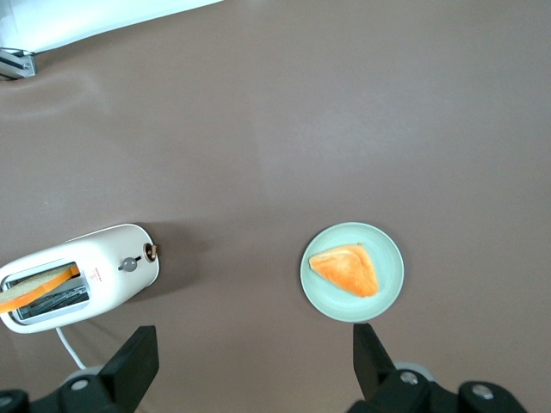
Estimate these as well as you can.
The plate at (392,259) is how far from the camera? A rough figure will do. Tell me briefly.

The plate at (392,259) has a depth from the camera of 65 cm.

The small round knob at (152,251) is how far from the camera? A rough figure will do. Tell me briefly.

The small round knob at (152,251) has a depth from the camera of 65 cm.

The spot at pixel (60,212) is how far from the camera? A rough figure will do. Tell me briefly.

The spot at pixel (60,212) has a depth from the camera of 69 cm.

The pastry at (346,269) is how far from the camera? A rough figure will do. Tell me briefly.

The pastry at (346,269) has a depth from the camera of 62 cm.

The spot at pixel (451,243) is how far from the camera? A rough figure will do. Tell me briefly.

The spot at pixel (451,243) has a depth from the camera of 65 cm.

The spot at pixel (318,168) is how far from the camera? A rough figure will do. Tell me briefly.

The spot at pixel (318,168) has a depth from the camera of 65 cm.

